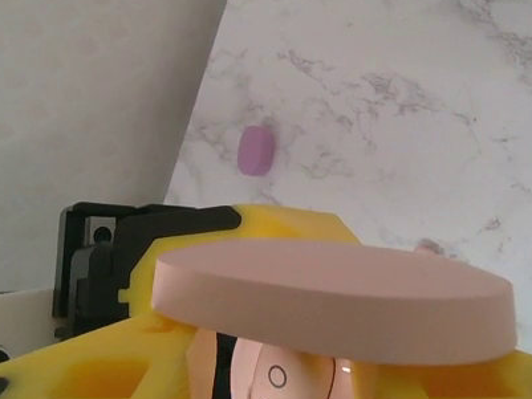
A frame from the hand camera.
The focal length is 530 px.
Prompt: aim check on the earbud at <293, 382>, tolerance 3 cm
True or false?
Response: True.

